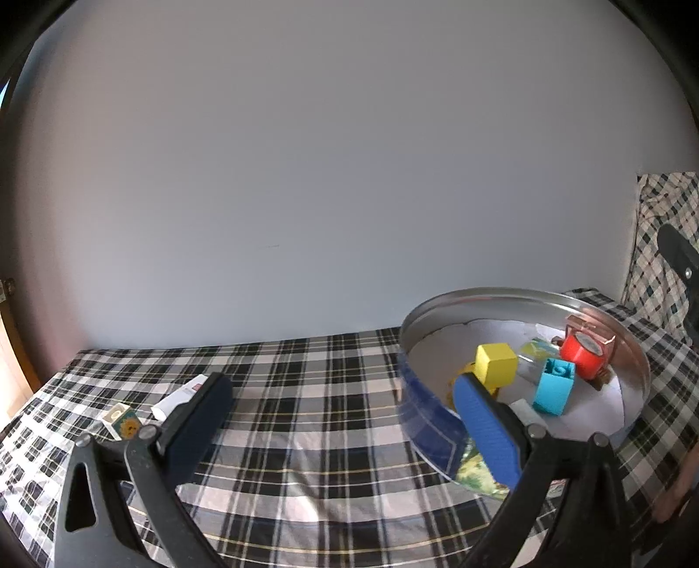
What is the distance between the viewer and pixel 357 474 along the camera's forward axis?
0.559 feet

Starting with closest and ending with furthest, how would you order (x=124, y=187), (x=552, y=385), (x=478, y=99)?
(x=552, y=385) → (x=478, y=99) → (x=124, y=187)

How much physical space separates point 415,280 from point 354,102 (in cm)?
26.7

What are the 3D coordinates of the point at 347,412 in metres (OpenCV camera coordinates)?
(0.006, 0.108, 0.238)

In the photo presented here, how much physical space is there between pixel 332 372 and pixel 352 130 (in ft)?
1.012

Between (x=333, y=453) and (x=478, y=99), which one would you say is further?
(x=478, y=99)

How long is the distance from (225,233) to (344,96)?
251 mm

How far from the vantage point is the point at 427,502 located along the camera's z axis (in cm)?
13.6

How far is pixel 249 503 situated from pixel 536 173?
55.6cm

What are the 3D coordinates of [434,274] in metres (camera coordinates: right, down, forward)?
(0.135, -0.035, 0.371)

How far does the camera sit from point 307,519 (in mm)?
133

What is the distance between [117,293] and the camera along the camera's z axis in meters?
0.358

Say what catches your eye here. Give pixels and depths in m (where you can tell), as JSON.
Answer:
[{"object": "red tape roll", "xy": [581, 356]}, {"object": "yellow cube", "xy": [496, 364], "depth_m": 0.176}, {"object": "turquoise block", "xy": [554, 391], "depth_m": 0.161}, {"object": "plaid cloth", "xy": [306, 380], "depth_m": 0.291}, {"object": "white tube", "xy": [179, 396], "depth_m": 0.231}]

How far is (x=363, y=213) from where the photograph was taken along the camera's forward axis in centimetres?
34.1

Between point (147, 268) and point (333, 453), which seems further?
point (147, 268)

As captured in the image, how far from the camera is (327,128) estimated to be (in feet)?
0.985

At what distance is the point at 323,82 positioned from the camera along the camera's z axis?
0.274 metres

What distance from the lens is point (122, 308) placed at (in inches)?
14.44
